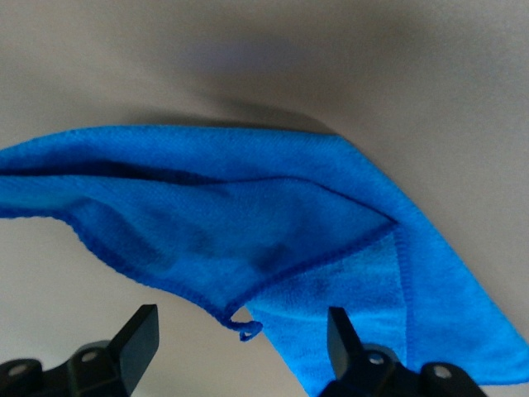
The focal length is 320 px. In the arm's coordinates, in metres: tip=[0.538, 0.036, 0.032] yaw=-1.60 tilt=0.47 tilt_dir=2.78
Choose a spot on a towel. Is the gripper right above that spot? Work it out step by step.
Towel: pixel (248, 231)
Where the gripper would land: (247, 308)
Gap right in the image ≈ 0.002 m
Gap up in the image ≈ 0.050 m
Image right, in the arm's axes = (cos(yaw), sin(yaw)) = (cos(-1.60), sin(-1.60)) = (-0.029, -1.000)
Image up, in the arm's axes = (-sin(yaw), cos(yaw)) = (1.000, -0.029)
Move = gap right · image right + gap up · image up = 0.002 · (-0.029, -1.000) + 0.050 · (1.000, -0.029) = (0.050, -0.003) m
New position = tip + move = (0.538, 0.036) + (0.050, -0.003) = (0.588, 0.033) m
Length of the move = √(0.050² + (-0.003)²) = 0.050 m
Lined up (within 0.02 m)? 0.050 ≥ 0.02, so no
